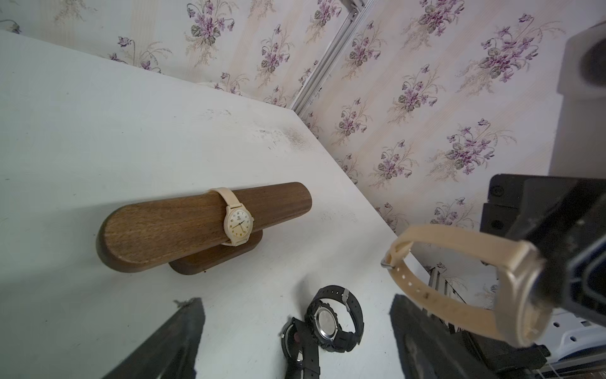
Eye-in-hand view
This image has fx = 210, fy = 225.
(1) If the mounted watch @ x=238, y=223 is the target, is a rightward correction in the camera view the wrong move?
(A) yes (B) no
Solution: A
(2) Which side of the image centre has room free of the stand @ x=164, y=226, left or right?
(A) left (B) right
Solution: B
